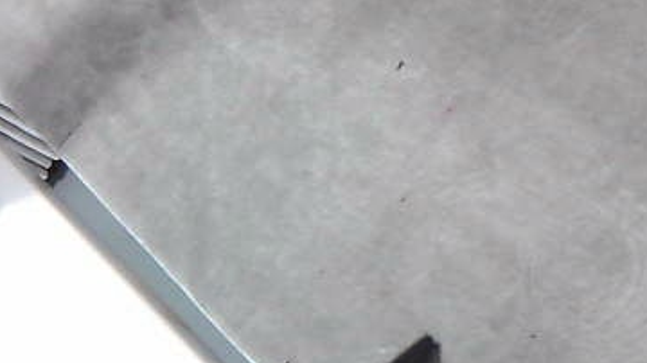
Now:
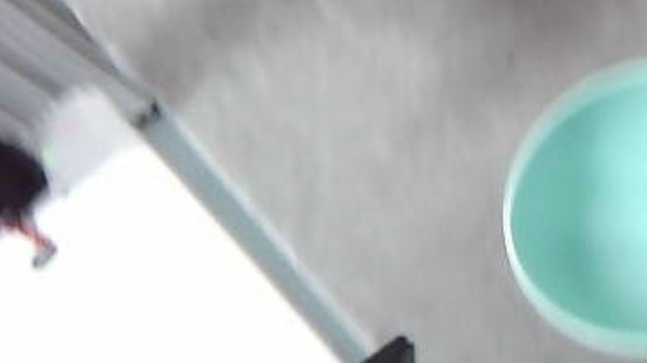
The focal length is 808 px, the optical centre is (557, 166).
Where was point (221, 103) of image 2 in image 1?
[109, 134]
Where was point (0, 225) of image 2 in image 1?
out of view
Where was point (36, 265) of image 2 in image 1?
out of view
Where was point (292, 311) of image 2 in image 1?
[193, 345]
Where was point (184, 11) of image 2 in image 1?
[65, 41]
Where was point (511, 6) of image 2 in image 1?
[397, 7]
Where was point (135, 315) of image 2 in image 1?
out of view
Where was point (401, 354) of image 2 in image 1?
on the gripper
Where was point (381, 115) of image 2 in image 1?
[272, 133]
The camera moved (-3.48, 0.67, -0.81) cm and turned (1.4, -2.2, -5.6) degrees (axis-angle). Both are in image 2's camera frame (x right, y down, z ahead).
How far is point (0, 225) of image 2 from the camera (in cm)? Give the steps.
Match in image 1: out of view, so can't triangulate
Depth ≈ 48.0 cm
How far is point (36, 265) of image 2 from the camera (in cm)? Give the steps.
Match in image 1: out of view, so can't triangulate
Depth ≈ 46.3 cm
